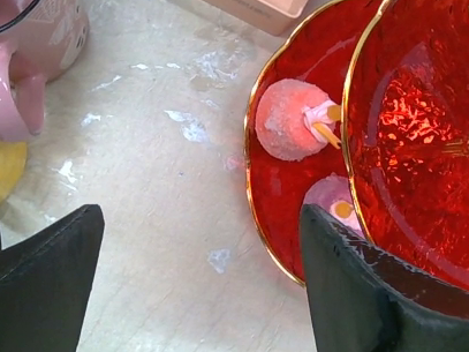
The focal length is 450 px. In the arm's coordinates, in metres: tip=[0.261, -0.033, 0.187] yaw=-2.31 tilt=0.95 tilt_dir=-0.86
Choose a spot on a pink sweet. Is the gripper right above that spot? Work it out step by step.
Pink sweet: at (284, 135)
Going straight down, the gripper lands at: (169, 201)
Gap right in the image ≈ 0.071 m
Gap up in the image ≈ 0.043 m
Image right, in the arm's axes = (cos(yaw), sin(yaw)) = (cos(-2.31), sin(-2.31)) = (-0.674, -0.739)
Image up, in the arm's axes = (-sin(yaw), cos(yaw)) = (0.739, -0.674)
Move = gap right × image right + gap up × image up = 0.071 × (-0.674, -0.739) + 0.043 × (0.739, -0.674) = (-0.016, -0.081) m
Goal = tip + move = (0.261, -0.033) + (-0.016, -0.081) = (0.245, -0.114) m
Distance to move = √((-0.016)² + (-0.081)²) = 0.083 m
Lined up (within 0.02 m)? 0.083 ≥ 0.02, so no
